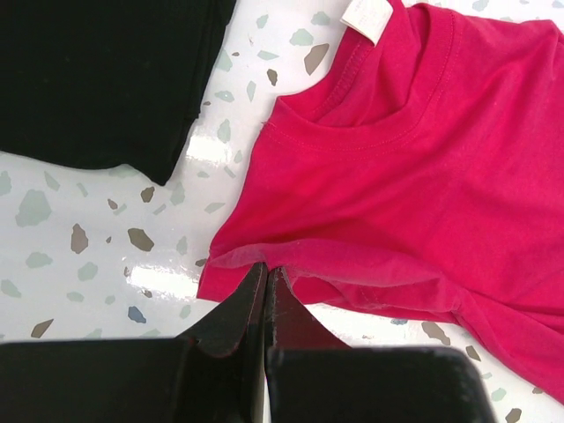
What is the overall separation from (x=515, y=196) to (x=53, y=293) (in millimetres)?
358

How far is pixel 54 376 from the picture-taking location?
0.031 metres

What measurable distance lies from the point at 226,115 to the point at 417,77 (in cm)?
14.5

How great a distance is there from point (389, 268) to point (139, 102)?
212mm

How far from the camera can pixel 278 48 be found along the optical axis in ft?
0.836

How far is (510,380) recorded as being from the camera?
291mm

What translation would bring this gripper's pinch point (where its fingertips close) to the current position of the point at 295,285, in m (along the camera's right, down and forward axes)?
(0.014, 0.030, 0.113)

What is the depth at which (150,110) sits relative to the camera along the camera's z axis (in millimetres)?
226

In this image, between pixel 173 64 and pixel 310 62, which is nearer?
pixel 173 64

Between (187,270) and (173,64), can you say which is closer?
(173,64)

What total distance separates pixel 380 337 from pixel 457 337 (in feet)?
0.223

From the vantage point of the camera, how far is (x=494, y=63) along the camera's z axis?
26.3 cm

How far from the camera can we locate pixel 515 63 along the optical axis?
267 millimetres

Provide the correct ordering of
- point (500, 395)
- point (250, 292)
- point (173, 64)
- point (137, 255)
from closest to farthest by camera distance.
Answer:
point (250, 292)
point (173, 64)
point (137, 255)
point (500, 395)

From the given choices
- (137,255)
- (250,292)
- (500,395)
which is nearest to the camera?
(250,292)

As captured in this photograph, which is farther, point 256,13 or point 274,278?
point 256,13

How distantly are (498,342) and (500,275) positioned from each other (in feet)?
0.179

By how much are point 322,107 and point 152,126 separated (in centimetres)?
11.9

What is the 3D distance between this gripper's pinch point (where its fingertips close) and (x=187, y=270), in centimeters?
12.6

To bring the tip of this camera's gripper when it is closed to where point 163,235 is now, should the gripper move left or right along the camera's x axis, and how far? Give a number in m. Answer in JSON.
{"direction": "left", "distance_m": 0.083}

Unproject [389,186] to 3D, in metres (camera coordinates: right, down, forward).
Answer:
(0.078, -0.021, 0.262)

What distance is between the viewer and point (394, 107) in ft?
0.838

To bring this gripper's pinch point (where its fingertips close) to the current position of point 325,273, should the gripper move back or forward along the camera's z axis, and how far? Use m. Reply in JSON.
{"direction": "forward", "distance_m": 0.103}

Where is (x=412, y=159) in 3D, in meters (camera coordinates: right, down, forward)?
(0.096, -0.042, 0.263)

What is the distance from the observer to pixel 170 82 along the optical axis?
0.741 feet

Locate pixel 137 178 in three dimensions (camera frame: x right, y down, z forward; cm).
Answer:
(-10.8, -2.6, 24.6)

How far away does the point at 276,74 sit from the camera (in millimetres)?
255
